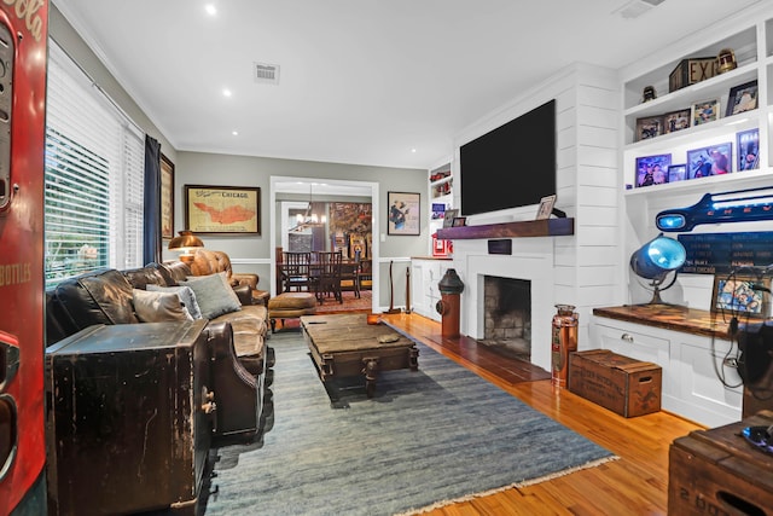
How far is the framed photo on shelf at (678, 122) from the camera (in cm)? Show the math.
Opposite edges: (663, 124), (691, 117)
Real span ~ 21.5 cm
Apparent span = sqrt((691 - 663)**2 + (124 - 117)**2) = 29 px
Focal length ~ 360 px
Depth = focal length * real span / apparent span = 360 * 21.5 / 29 = 266.9 cm
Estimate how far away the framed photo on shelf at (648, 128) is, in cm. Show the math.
Opposite edges: (634, 128), (662, 128)
Real span ~ 22.0 cm
Apparent span = 662 - 634 = 28 px
Depth = focal length * real span / apparent span = 360 * 22.0 / 28 = 282.9 cm
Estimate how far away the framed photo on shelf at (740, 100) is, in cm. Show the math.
Opposite edges: (756, 79), (726, 116)
Real span ~ 30.8 cm
Apparent span = sqrt((756 - 726)**2 + (116 - 79)**2) = 48 px
Depth = focal length * real span / apparent span = 360 * 30.8 / 48 = 231.0 cm
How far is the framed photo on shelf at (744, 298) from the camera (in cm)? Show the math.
Opposite edges: (711, 296), (770, 296)
Real span ~ 38.6 cm
Apparent span = 770 - 711 = 59 px
Depth = focal length * real span / apparent span = 360 * 38.6 / 59 = 235.5 cm
